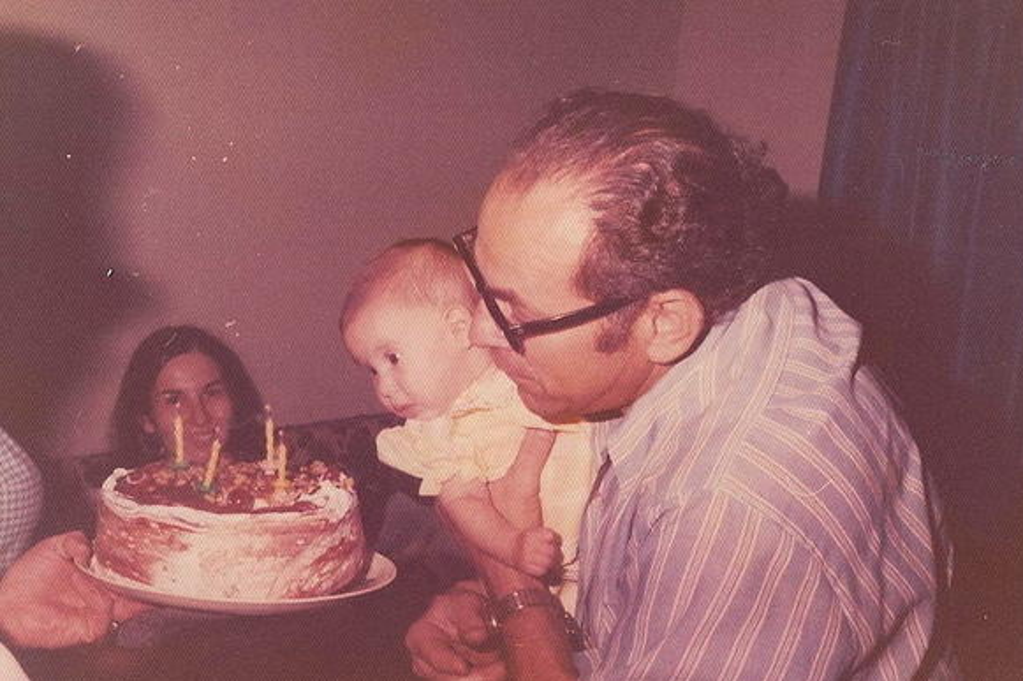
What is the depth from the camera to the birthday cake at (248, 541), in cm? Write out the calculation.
Edges: (94, 534), (365, 538)
Physical size across the line of sight ≈ 26.0 cm
Apparent size = √((365 − 94)² + (538 − 534)²) = 271 px
Focal length ≈ 920 px
Depth = focal length × physical size / apparent size = 920 × 26.0 / 271 = 88.3 cm
